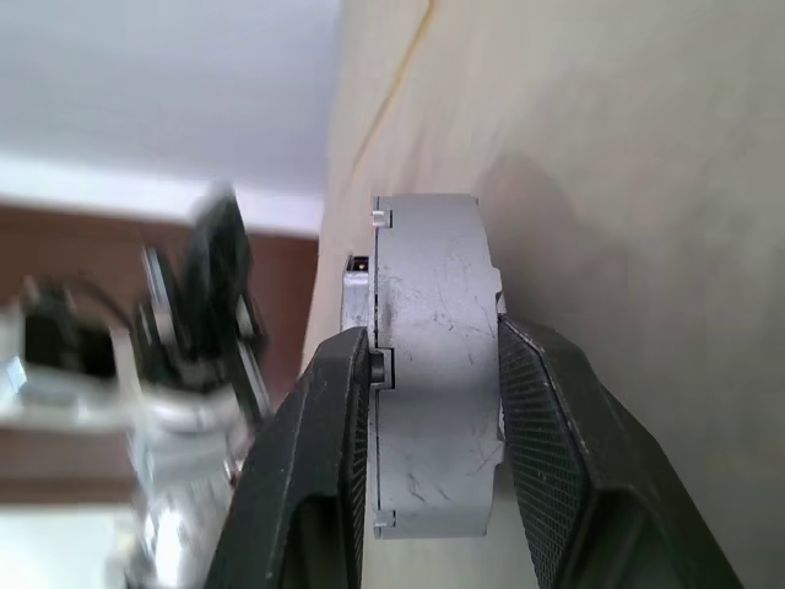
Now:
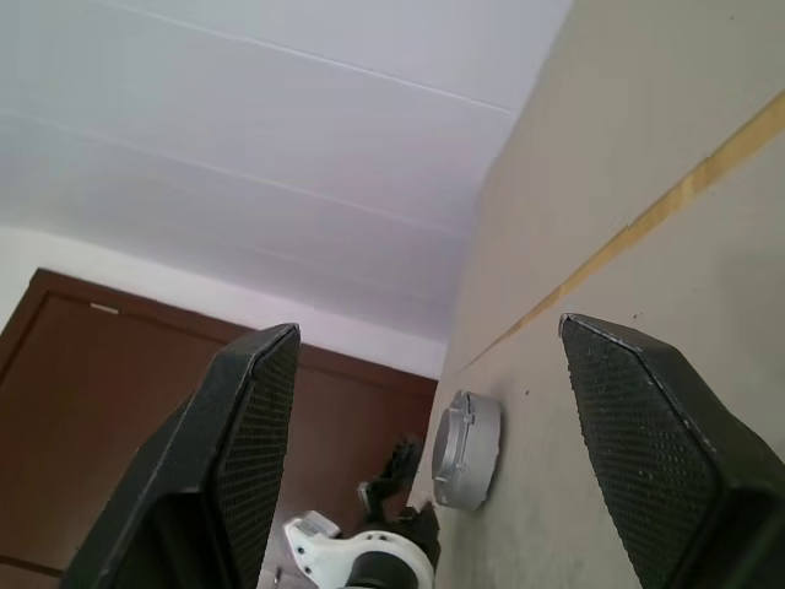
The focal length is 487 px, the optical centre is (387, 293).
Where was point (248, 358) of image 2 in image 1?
on the gripper
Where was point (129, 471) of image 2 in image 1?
on the gripper
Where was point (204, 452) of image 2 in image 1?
on the gripper
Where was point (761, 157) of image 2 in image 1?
out of view
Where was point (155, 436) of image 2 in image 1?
on the gripper
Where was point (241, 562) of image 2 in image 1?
on the gripper
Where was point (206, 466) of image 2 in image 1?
on the gripper
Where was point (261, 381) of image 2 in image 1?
on the gripper
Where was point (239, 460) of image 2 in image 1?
on the gripper
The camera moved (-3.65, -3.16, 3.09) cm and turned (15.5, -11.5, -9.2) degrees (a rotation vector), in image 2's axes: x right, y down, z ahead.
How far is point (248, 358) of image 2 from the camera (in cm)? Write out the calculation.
Same point in image 1: it moves with the camera, so can't triangulate
Depth ≈ 7.6 cm
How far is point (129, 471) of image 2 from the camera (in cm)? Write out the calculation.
Same point in image 1: it moves with the camera, so can't triangulate
Depth ≈ 6.0 cm
